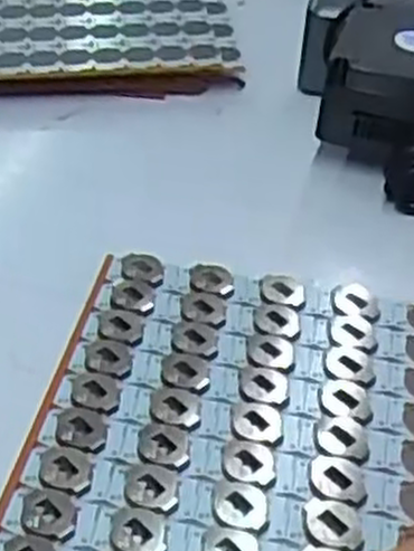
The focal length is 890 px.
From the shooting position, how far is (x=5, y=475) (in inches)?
12.04

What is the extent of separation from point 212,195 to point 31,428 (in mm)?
158

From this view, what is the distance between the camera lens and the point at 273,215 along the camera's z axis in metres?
0.422

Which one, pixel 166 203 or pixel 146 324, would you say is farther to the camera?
pixel 166 203

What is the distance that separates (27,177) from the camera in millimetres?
440

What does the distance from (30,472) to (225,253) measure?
0.138m

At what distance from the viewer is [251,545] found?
28.5cm

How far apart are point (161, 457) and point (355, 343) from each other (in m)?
0.094

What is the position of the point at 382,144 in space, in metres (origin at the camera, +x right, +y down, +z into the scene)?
(0.083, -0.063, 0.436)

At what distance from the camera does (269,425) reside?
1.054 ft

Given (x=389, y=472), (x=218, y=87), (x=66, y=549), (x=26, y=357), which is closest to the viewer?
(x=66, y=549)

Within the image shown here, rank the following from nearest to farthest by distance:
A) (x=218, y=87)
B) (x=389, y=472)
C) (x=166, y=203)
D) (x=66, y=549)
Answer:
(x=66, y=549) → (x=389, y=472) → (x=166, y=203) → (x=218, y=87)

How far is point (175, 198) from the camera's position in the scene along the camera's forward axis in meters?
0.423

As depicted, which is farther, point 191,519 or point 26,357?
point 26,357

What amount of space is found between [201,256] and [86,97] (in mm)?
158

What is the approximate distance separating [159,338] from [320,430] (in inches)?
2.93

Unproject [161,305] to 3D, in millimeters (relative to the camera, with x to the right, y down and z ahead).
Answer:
(-19, 13, 370)

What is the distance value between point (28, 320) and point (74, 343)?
1.02 inches

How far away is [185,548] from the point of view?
0.283 meters

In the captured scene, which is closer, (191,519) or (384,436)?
(191,519)

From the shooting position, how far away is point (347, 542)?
287 millimetres

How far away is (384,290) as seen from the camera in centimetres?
38.1

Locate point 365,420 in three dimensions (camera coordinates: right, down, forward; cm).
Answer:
(5.7, 5.2, 32.6)
